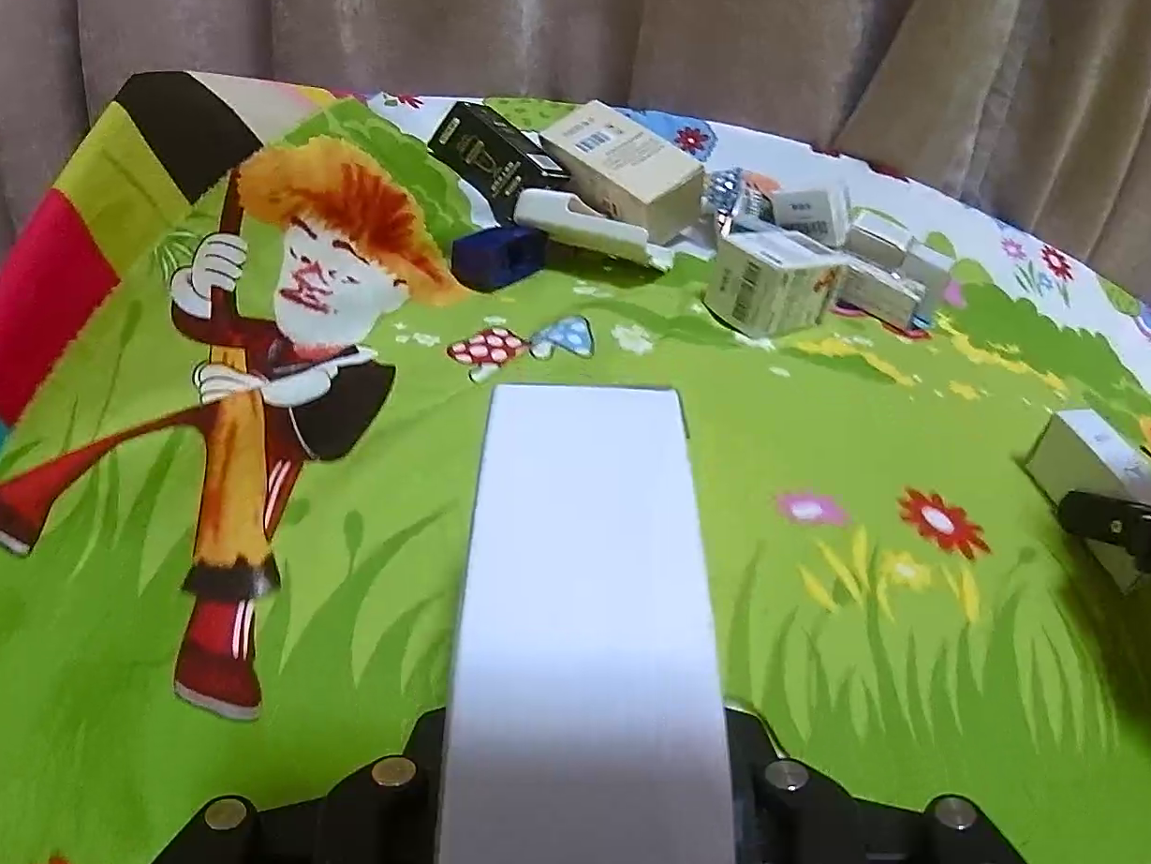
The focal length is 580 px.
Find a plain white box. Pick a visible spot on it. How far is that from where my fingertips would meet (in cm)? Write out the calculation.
Where the fingertips would meet: pixel (585, 661), depth: about 13.1 cm
Plain white box: pixel (587, 615), depth: about 8.0 cm
Forward = object depth - fingertip depth = 8.0 - 13.1 = -5.1 cm
Right of the fingertips: about 0.0 cm
Down from the fingertips: about -2.0 cm
Total distance = sqrt(forward^2 + right^2 + down^2) = sqrt((-5.1)^2 + 0.0^2 + (-2.0)^2) = 5.5 cm
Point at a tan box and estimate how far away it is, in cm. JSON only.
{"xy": [625, 165], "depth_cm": 29.2}
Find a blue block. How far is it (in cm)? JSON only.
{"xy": [498, 254], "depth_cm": 26.8}
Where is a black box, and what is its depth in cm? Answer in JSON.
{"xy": [484, 146], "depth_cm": 29.2}
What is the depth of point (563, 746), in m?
0.069
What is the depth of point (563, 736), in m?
0.070
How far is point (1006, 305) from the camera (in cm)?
35.0
